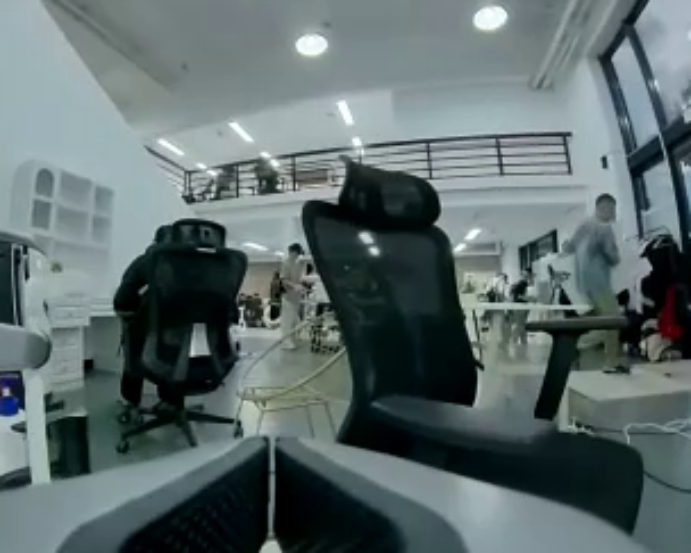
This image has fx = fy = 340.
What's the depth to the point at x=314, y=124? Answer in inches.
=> Approx. 236.9 inches.
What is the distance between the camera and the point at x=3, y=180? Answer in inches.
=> Approx. 69.0 inches.
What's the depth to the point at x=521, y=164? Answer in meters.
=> Approx. 5.348 meters.
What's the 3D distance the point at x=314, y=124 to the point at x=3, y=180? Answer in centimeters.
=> Approx. 516.7 centimeters.
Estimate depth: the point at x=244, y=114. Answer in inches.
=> Approx. 234.0 inches.
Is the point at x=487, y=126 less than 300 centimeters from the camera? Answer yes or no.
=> No.
